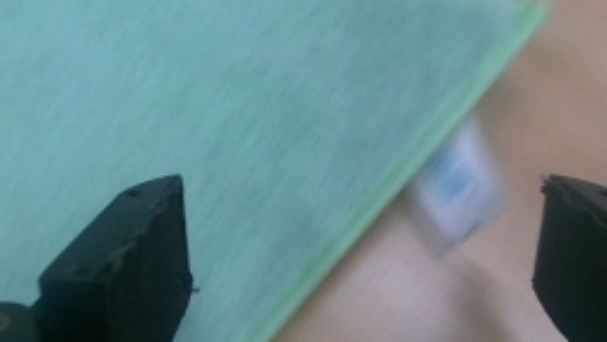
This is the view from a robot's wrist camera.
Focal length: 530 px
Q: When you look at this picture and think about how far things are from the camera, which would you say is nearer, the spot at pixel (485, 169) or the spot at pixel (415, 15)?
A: spot at pixel (485, 169)
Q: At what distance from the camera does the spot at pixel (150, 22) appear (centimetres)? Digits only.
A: 16.0
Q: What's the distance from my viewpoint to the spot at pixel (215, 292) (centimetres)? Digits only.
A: 12.5
